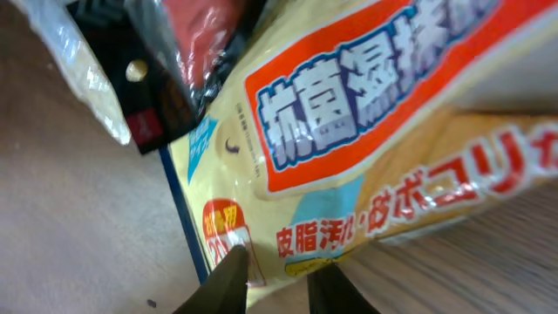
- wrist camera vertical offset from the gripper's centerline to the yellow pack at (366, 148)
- Up by 1.5 inches
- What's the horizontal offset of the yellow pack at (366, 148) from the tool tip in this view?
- Right by 1.1 inches
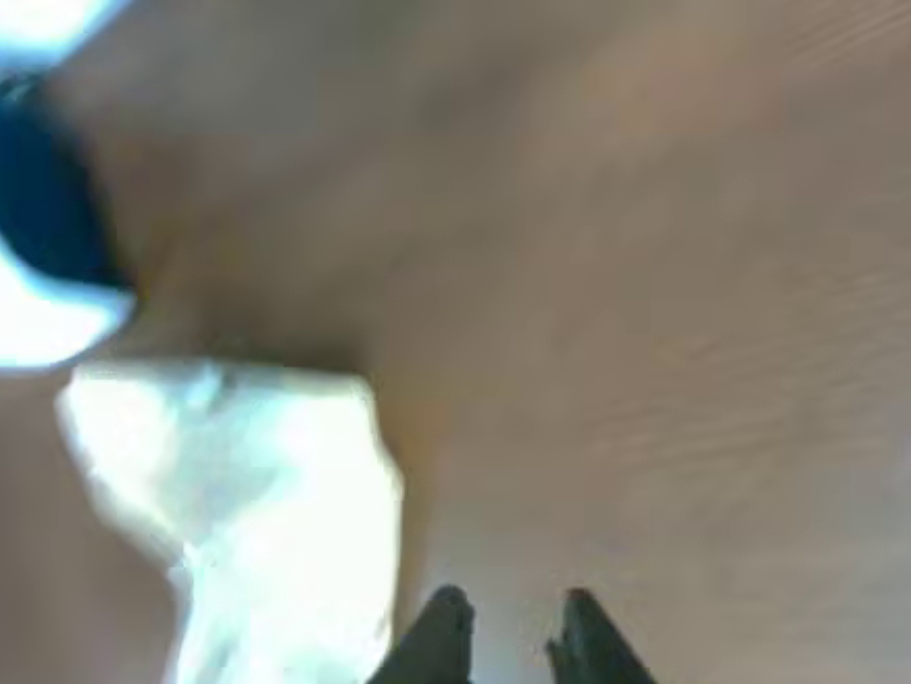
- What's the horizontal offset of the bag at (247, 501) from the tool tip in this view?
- Left by 4.7 inches
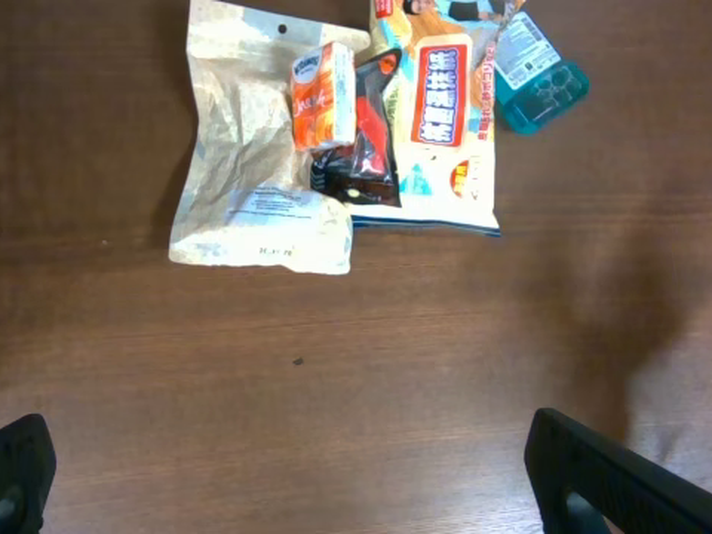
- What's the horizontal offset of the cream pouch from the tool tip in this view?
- Left by 1.2 inches
